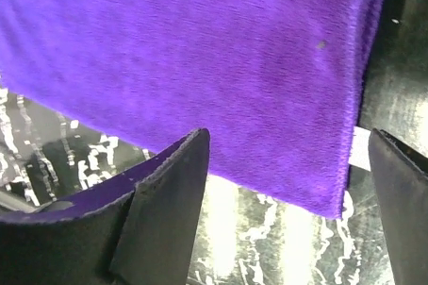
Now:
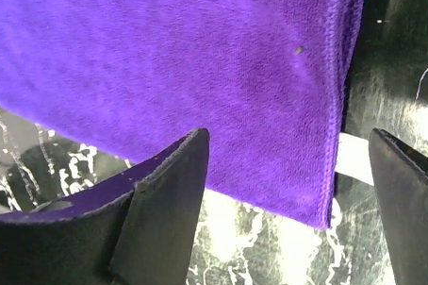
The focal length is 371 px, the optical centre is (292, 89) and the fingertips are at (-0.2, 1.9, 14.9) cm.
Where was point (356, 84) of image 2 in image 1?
[372, 80]
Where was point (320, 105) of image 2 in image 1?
[338, 97]
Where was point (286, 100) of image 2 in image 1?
[306, 93]
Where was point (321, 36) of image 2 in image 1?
[343, 31]
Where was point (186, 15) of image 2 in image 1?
[215, 12]
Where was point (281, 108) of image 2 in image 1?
[301, 100]
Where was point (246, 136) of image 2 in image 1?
[266, 127]
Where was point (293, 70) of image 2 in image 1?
[314, 64]
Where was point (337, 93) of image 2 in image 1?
[356, 86]
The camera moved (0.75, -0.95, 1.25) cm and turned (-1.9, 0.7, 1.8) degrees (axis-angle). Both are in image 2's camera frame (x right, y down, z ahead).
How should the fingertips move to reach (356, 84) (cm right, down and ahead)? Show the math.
Same point in image 1: (372, 80)
Lens distortion: small
Corrected for the turn = (372, 80) rotated by (1.9, -0.7, -1.8) degrees = (367, 65)
Parallax in y = 65 - 84 = -19 px
Pixels from centre = 65 - 89 = -24 px
Depth = (focal length * move down - pixels from centre * move ahead) / parallax = (371 * (-0.95) - (-24) * 1.25) / (-19) = (-352.45 - (-30)) / (-19) = -322.45 / (-19) = 17.0 cm
Right of the camera = (x - centre x) * depth / focal length = (356 - 292) * 17.0 / 371 = 2.9 cm
Down from the camera = (y - centre y) * depth / focal length = (84 - 89) * 17.0 / 371 = -0.2 cm
Offset = (right, down, depth) - fingertips = (2.9, -0.2, 17.0) - (-0.2, 1.9, 14.9) = (3.1, -2.1, 2.1) cm
Is that point where the fingertips would close? no
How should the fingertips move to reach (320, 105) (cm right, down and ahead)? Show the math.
Same point in image 1: (338, 97)
Lens distortion: small
Corrected for the turn = (338, 97) rotated by (1.9, -0.7, -1.8) degrees = (333, 83)
Parallax in y = 83 - 105 = -22 px
Pixels from centre = 83 - 89 = -6 px
Depth = (focal length * move down - pixels from centre * move ahead) / parallax = (371 * (-0.95) - (-6) * 1.25) / (-22) = (-352.45 - (-7.5)) / (-22) = -344.95 / (-22) = 15.7 cm
Right of the camera = (x - centre x) * depth / focal length = (320 - 292) * 15.7 / 371 = 1.2 cm
Down from the camera = (y - centre y) * depth / focal length = (105 - 89) * 15.7 / 371 = 0.7 cm
Offset = (right, down, depth) - fingertips = (1.2, 0.7, 15.7) - (-0.2, 1.9, 14.9) = (1.4, -1.2, 0.8) cm
Is that point where the fingertips would close? maybe
